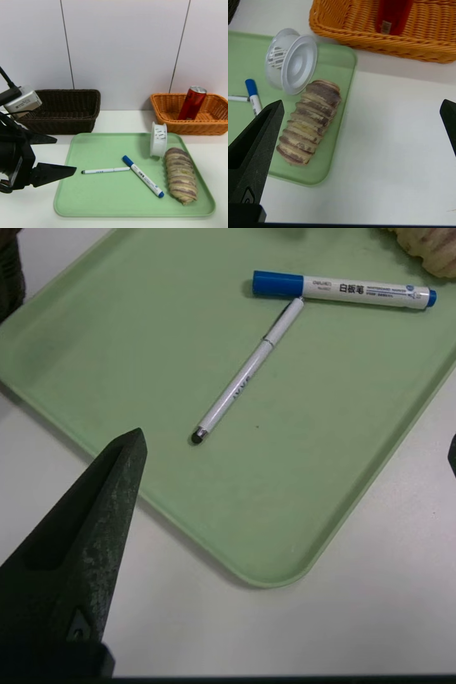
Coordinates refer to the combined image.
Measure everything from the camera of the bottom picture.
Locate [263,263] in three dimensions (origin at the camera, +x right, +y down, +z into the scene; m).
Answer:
(0.029, -0.153, 0.324)

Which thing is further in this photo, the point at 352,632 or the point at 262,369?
the point at 262,369

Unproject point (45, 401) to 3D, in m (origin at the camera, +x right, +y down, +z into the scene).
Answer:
(-0.124, -0.038, 0.293)

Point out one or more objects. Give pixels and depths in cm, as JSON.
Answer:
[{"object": "pen", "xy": [246, 376], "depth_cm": 29.2}]

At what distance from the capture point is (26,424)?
0.955 feet

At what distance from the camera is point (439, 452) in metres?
0.28

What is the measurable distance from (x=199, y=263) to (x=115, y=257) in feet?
0.21

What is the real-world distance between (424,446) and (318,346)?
0.11 metres

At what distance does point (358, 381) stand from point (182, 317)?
0.14 meters

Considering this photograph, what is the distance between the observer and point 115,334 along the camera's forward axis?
30.7cm

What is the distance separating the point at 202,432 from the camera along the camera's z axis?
280 millimetres

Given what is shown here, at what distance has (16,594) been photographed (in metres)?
0.07

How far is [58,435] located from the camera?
0.949 ft

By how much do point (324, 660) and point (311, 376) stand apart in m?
0.19

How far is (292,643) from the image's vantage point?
25.3 cm

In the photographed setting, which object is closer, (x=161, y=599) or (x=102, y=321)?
(x=161, y=599)

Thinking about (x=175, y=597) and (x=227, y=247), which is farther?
(x=227, y=247)

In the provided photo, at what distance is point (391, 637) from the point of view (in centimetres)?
25.3
